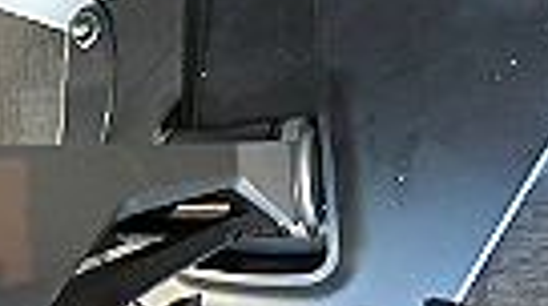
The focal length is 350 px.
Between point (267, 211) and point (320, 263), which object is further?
point (320, 263)

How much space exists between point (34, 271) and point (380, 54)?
0.38 m

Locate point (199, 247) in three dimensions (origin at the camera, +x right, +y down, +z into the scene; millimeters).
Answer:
(-46, 58, 213)

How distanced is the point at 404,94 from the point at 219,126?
201 mm

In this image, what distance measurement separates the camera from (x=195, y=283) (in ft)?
1.42

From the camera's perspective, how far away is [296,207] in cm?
32.1

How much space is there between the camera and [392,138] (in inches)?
15.11

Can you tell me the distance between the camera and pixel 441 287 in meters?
0.36

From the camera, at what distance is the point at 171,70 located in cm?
48.4

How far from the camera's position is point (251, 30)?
0.49m

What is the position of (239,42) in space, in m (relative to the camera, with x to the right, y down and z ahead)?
(-0.049, -0.156, 0.490)

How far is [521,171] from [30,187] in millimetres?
393

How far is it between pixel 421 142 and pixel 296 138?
0.454 feet

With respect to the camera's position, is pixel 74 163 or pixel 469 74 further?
pixel 469 74

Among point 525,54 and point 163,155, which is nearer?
point 163,155

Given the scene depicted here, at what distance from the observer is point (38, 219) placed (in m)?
0.11

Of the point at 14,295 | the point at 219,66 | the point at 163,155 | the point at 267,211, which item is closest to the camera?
the point at 14,295

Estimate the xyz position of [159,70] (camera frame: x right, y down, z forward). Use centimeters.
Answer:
(-16.4, -11.8, 49.1)

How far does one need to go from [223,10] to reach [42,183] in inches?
18.10

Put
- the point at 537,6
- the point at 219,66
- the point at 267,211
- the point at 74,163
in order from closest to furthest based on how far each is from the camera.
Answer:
the point at 74,163 < the point at 267,211 < the point at 537,6 < the point at 219,66

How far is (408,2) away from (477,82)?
0.11 m

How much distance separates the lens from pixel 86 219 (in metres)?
0.12

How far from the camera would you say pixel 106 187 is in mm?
134
